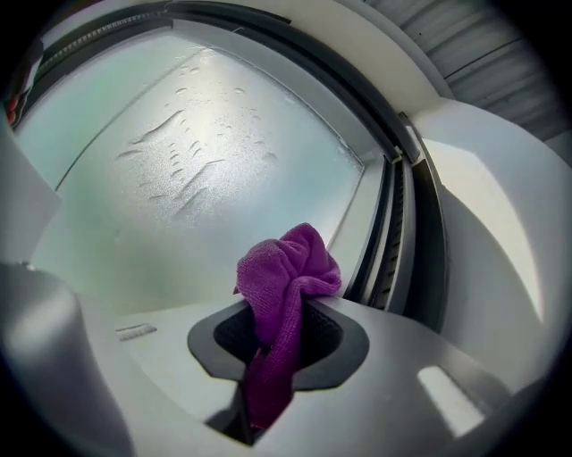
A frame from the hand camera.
I need to know which of the cloth at [286, 277] and the spot at [344, 273] is farther from the camera. the spot at [344, 273]
I'd like to know the distance between the cloth at [286, 277] and the spot at [327, 109]. 0.292 metres
What is the distance between the camera and the spot at [327, 109]? 0.203 metres
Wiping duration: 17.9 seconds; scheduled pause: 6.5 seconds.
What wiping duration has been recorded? 17.9 seconds
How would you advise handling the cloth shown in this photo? It should be gripped securely by a thick fold, with any loose fabric kept clear of nearby edges and gaps.
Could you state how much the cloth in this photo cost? The price of the cloth cannot be determined from the photo.
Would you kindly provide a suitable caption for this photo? A crumpled purple cloth is held in a gripper before a pale, shiny panel marked with droplets and streaks.
